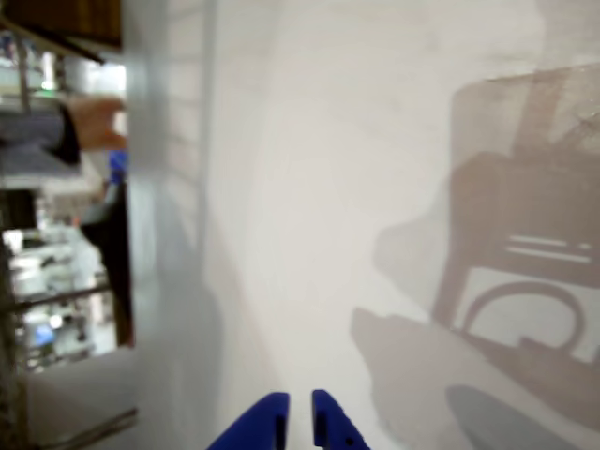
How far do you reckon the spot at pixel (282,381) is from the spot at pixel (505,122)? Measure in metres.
0.164 m.
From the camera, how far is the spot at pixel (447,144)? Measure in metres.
0.095 m.
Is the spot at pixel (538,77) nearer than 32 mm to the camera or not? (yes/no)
No.
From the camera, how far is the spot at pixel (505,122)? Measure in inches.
3.3 in.
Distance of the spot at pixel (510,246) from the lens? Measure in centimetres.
8.6 cm.
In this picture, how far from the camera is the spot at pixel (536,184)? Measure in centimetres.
8.0 cm.
